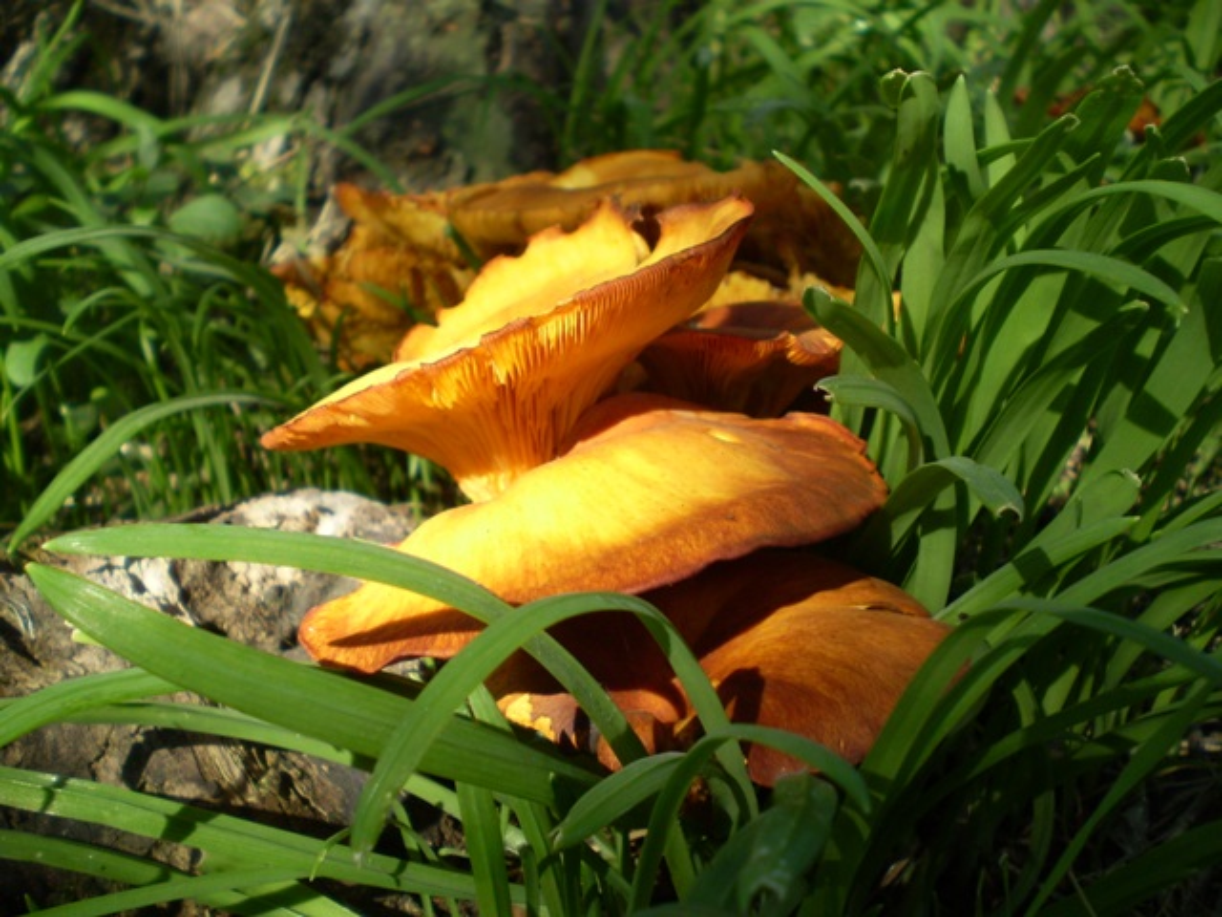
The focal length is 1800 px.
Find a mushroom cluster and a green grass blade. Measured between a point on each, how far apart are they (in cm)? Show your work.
Mushroom cluster: at (636, 488), depth ≈ 31.6 cm
Green grass blade: at (361, 570), depth ≈ 27.5 cm
Difference across the image ≈ 4.4 cm
Depth difference = 31.6 − 27.5 = 4.1 cm
Straight-line distance = √(difference across the image² + depth difference²) = √(4.4² + 4.1²) = 6.0 cm
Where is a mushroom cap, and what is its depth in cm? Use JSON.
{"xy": [615, 522], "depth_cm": 30.9}
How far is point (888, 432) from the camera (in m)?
0.351
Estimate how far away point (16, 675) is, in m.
0.342
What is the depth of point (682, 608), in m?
0.324
